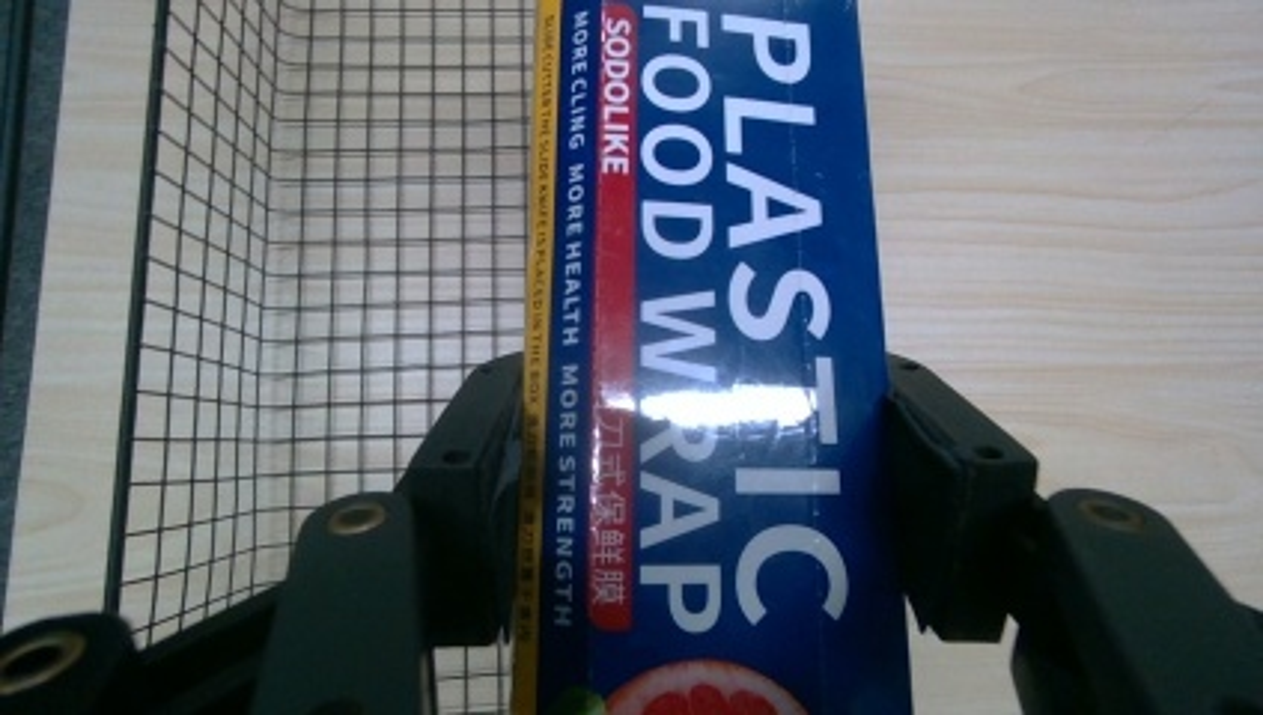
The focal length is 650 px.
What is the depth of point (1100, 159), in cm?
29.3
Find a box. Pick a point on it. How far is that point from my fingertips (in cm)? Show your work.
Where the fingertips would meet: pixel (686, 400), depth ≈ 11.4 cm
Box: pixel (707, 591), depth ≈ 8.0 cm
Forward = object depth - fingertip depth = 8.0 - 11.4 = -3.4 cm
Right of the fingertips ≈ 0.0 cm
Down from the fingertips ≈ 2.2 cm
Distance = √(forward² + right² + down²) = √((-3.4)² + 0.0² + 2.2²) = 4.0 cm
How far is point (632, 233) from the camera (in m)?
0.09
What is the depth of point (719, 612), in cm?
8.0
